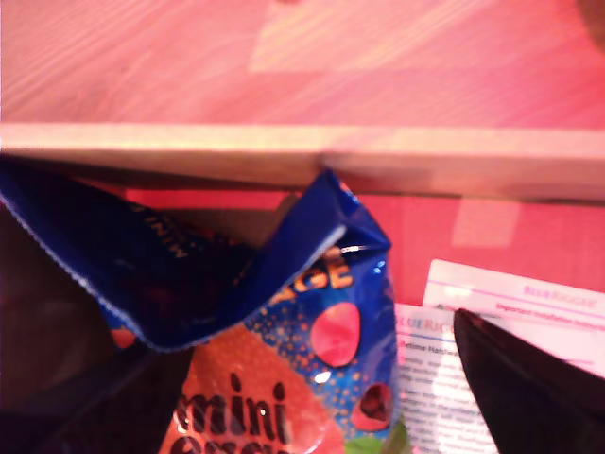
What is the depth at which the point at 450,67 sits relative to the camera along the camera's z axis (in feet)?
0.474

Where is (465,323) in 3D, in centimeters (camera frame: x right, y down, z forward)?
(4.5, 2.6, 12.4)

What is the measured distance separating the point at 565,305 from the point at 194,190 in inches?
5.05

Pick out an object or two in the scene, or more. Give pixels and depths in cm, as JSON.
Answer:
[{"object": "mini egg bag", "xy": [284, 379], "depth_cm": 11.1}]

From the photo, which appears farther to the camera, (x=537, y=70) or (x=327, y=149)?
(x=537, y=70)

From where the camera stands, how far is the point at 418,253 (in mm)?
141

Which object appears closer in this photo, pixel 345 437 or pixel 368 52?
pixel 345 437

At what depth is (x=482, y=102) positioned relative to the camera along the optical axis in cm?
14.3

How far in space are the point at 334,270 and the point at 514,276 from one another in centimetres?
6.9

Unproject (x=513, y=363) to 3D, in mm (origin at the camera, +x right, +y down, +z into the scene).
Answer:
(47, 30, 99)

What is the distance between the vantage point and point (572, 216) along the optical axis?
0.136 meters

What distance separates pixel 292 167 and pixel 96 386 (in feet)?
0.209

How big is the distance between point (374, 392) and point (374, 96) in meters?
0.095

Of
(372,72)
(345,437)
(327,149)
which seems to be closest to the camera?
(327,149)

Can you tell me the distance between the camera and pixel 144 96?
6.19 inches

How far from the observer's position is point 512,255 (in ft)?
0.452

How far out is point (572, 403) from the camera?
8.0cm

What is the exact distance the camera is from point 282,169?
0.353 ft
